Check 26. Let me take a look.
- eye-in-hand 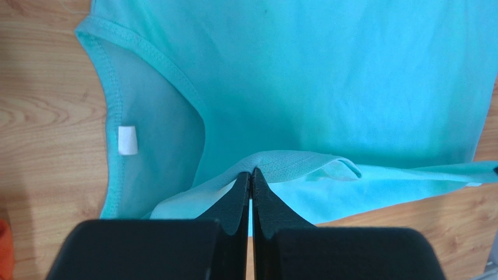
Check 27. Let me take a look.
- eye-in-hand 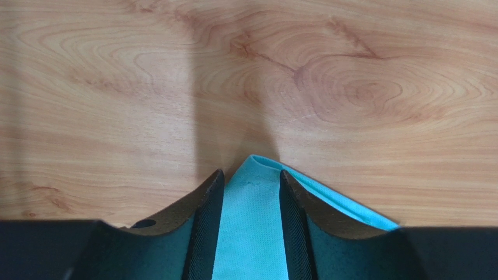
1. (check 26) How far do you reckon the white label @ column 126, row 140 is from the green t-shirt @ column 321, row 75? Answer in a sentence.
The white label @ column 126, row 140 and the green t-shirt @ column 321, row 75 sit about 216mm from each other.
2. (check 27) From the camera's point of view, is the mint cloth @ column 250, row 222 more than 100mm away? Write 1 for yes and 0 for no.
1
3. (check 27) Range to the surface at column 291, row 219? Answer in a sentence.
Measured from the camera, the surface at column 291, row 219 is 98mm away.
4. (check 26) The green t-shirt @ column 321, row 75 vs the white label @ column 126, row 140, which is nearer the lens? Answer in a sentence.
Between the white label @ column 126, row 140 and the green t-shirt @ column 321, row 75, the nearer to the camera turns out to be the white label.
